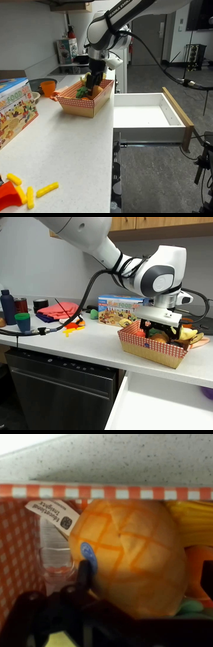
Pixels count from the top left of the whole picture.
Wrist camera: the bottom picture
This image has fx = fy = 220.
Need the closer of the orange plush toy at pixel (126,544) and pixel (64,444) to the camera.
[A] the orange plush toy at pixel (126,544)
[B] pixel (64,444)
A

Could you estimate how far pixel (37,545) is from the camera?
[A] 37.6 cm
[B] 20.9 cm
B

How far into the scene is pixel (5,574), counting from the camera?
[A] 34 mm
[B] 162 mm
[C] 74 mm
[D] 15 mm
B

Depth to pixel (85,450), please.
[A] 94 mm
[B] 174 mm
B

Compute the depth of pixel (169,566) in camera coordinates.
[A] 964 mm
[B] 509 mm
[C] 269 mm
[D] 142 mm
D

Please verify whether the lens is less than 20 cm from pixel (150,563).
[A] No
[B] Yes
B

